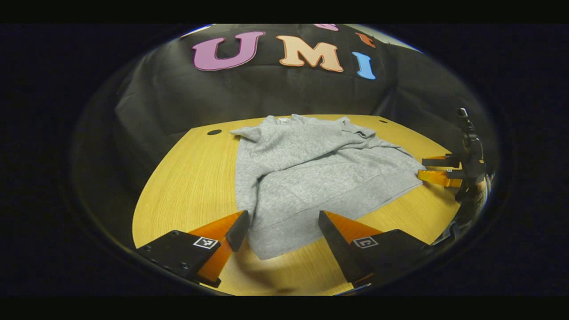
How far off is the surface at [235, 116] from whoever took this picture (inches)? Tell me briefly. Looks like 23.2 inches.
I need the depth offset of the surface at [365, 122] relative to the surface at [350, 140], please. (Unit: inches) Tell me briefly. The surface at [365, 122] is 10.5 inches farther back.
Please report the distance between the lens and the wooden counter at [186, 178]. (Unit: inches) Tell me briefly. 8.8 inches, roughly.
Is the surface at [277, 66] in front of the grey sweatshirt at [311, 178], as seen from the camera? no
